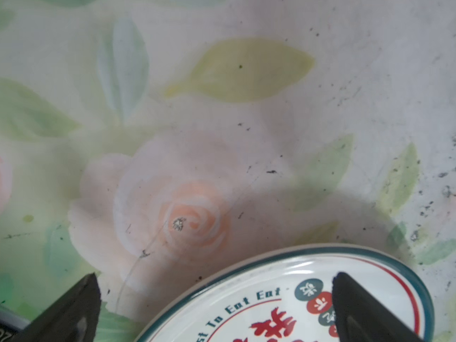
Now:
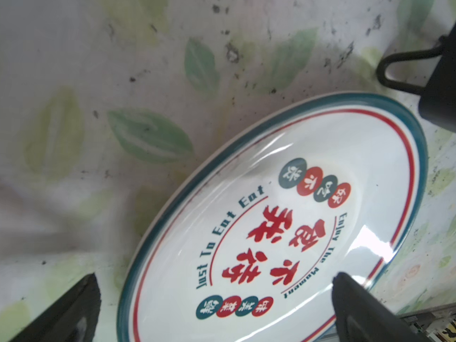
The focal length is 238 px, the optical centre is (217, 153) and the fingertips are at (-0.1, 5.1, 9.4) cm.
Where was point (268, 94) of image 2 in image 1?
[417, 264]
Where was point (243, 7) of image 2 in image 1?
[434, 217]
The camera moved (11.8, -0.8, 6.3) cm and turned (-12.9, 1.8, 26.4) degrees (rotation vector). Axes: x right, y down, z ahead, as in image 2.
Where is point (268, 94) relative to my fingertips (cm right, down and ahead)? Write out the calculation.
Same point in image 1: (417, 264)
Lens distortion: small
With the camera's turn undone = (417, 264) rotated by (12.9, -1.8, -26.4) degrees = (413, 114)
Disparity in x = 413 - 268 = 145 px
Pixels from centre = 413 - 217 = 196 px
Depth = (focal length × move right - pixels from centre × move ahead) / disparity = (238 × 11.8 - 196 × 6.3) / 145 = (2808.4 - 1234.8) / 145 = 1573.6 / 145 = 10.9 cm
Right of the camera ≈ 2.3 cm
Down from the camera ≈ -2.5 cm
From the fingertips = (right, down, depth) - fingertips = (2.3, -2.5, 10.9) - (-0.1, 5.1, 9.4) = (2.4, -7.6, 1.5) cm
Is that point where the fingertips would close? no
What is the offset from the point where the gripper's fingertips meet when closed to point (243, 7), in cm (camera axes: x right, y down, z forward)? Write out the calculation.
Same point in image 1: (434, 217)
Lens distortion: small
With the camera's turn undone = (434, 217) rotated by (12.9, -1.8, -26.4) degrees = (417, 64)
Disparity in x = 417 - 243 = 174 px
Pixels from centre = 417 - 217 = 200 px
Depth = (focal length × move right - pixels from centre × move ahead) / disparity = (238 × 11.8 - 200 × 6.3) / 174 = (2808.4 - 1260) / 174 = 1548.4 / 174 = 8.9 cm
Right of the camera ≈ 1.0 cm
Down from the camera ≈ -5.1 cm
From the fingertips = (right, down, depth) - fingertips = (1.0, -5.1, 8.9) - (-0.1, 5.1, 9.4) = (1.1, -10.2, -0.5) cm
Is that point where the fingertips would close? no
